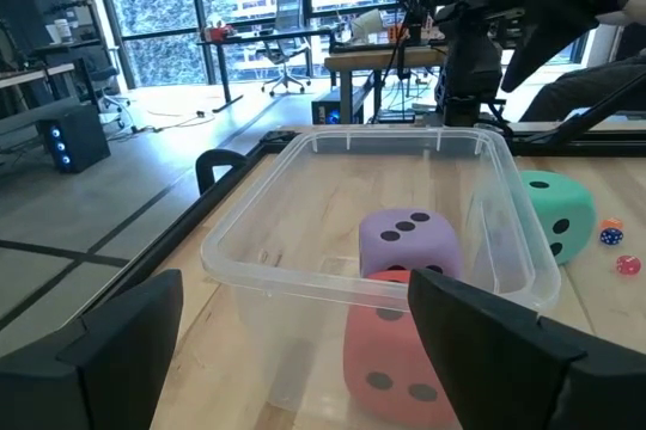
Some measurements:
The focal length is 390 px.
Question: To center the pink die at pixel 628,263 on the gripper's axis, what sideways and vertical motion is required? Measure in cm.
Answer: The alignment correction needed for the pink die at pixel 628,263 in gripper coordinates is 34.6 cm to the right and 11.4 cm down.

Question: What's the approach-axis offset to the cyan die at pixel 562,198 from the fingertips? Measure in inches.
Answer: 10.0 in in the pointing direction.

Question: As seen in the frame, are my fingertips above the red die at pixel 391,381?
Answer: Yes.

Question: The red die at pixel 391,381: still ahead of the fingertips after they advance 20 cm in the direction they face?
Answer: no

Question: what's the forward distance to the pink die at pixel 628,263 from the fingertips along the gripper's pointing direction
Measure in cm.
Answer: Roughly 24.3 cm.

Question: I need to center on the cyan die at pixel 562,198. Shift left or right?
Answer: right

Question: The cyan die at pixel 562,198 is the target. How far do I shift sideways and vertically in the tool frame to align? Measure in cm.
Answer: It's 27.3 cm to the right and 5.2 cm down.

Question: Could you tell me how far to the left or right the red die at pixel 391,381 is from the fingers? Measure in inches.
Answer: Roughly 2.6 in to the right.

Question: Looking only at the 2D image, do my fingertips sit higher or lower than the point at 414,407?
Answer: In the 2D image, the fingertips appear higher than the point at 414,407.

